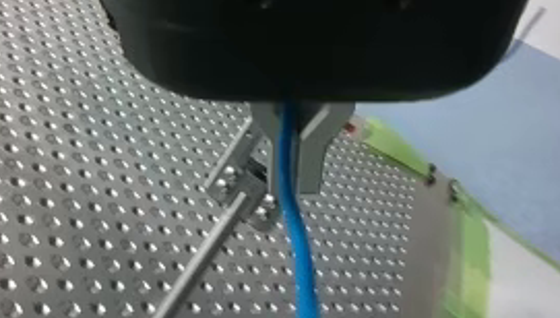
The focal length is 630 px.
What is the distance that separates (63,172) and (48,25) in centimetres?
17.2

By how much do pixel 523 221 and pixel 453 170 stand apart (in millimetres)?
97

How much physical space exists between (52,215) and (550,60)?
964 mm

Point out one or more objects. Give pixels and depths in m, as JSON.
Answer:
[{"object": "clip", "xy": [251, 184], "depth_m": 0.246}, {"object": "thin post", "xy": [191, 277], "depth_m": 0.275}]

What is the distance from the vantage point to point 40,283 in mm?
307

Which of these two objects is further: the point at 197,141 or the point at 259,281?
the point at 197,141

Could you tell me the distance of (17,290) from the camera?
11.62 inches

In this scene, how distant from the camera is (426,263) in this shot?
537mm

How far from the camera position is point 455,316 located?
1.623ft

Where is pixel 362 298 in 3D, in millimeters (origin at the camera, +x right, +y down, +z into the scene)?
(58, 97, 444)

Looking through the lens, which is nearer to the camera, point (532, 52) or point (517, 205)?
point (517, 205)

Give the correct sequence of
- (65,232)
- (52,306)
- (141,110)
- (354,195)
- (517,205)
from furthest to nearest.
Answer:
(517,205)
(354,195)
(141,110)
(65,232)
(52,306)

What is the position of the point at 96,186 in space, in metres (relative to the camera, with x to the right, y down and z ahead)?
(-0.113, 0.017, 0.381)

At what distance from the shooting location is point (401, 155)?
676mm

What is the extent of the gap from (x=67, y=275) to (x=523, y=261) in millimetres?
496

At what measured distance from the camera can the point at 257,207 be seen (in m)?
0.251

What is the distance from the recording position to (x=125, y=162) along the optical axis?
415mm

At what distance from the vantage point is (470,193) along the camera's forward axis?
73.4 cm
